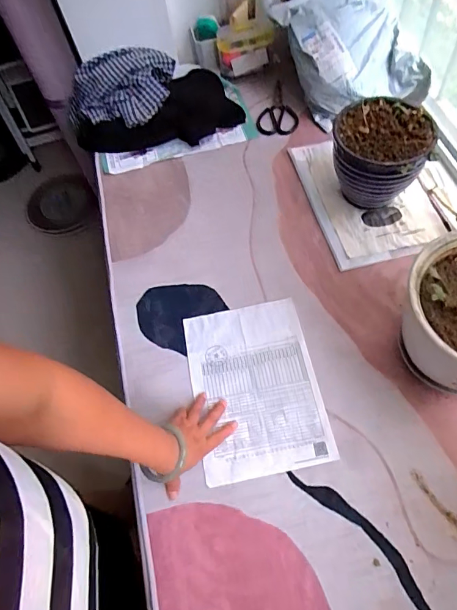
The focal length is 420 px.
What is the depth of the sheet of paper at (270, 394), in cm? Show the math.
Edge pixels: (234, 309), (271, 475)
Actual size ≈ 29.0 cm
Size in the image = √((271 − 234)² + (475 − 309)²) = 170 px
Distance = focal length × actual size ÷ size in the image = 420 × 29.0 ÷ 170 = 71.6 cm
